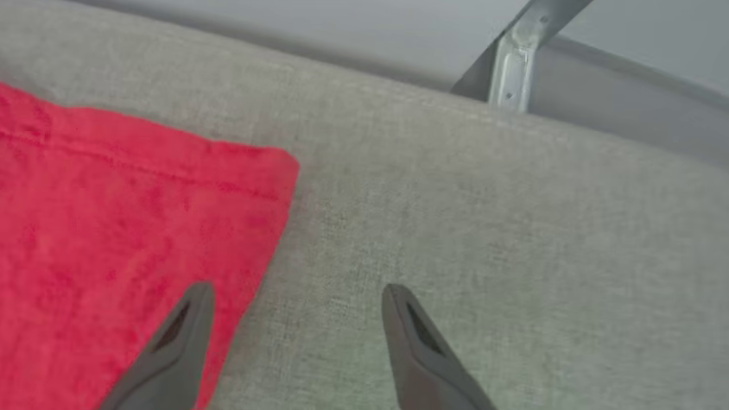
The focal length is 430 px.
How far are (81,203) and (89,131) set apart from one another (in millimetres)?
29

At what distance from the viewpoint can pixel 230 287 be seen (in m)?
0.15

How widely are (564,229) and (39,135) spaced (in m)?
0.22

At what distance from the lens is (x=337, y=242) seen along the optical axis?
0.539ft

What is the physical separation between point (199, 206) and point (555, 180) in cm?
14.7

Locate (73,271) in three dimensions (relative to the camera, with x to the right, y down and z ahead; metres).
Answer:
(-0.108, 0.025, 0.143)

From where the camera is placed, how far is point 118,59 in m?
0.16

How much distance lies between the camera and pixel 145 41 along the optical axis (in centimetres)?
16.9

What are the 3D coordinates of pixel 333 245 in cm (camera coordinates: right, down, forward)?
(-1.2, 1.6, 16.4)

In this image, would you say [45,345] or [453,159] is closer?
[45,345]

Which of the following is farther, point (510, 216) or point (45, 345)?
point (510, 216)

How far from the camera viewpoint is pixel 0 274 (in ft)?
0.45

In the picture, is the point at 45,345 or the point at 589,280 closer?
the point at 45,345

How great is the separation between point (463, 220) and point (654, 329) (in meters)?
0.09

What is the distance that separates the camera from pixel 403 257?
0.557 ft

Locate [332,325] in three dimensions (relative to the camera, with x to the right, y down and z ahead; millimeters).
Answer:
(-12, 45, 156)

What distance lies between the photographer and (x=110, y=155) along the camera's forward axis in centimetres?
15.5

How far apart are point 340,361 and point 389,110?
101mm

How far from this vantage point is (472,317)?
0.564ft

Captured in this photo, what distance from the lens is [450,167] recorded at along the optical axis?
0.602ft
